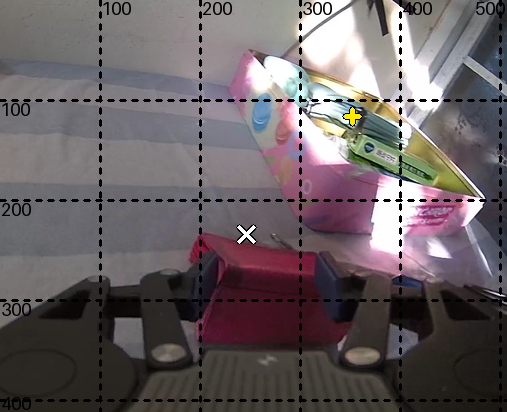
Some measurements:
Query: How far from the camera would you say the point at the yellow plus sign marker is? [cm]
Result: The depth is 34.2 centimeters.
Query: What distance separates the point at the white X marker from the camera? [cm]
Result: It's 25.2 centimeters away.
